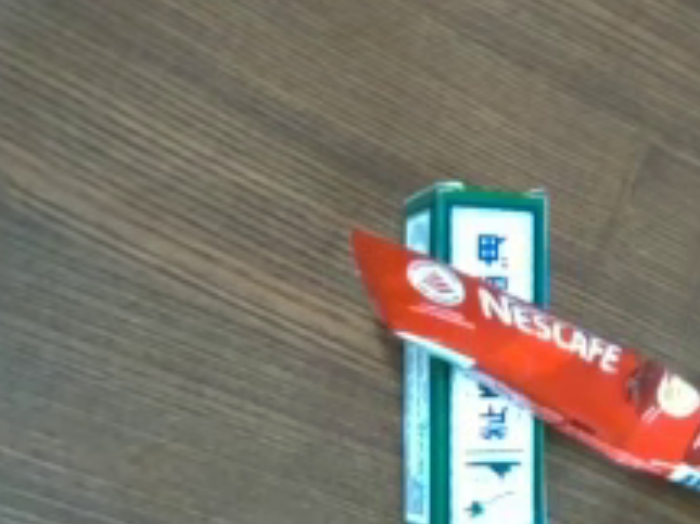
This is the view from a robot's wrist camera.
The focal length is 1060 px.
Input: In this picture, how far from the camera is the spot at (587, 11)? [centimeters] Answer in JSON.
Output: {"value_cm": 32.3}
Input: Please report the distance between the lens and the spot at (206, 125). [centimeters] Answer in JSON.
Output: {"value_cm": 28.9}
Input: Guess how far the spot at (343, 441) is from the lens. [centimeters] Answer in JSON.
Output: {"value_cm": 28.8}
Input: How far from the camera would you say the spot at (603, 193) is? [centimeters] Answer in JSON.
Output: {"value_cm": 31.7}
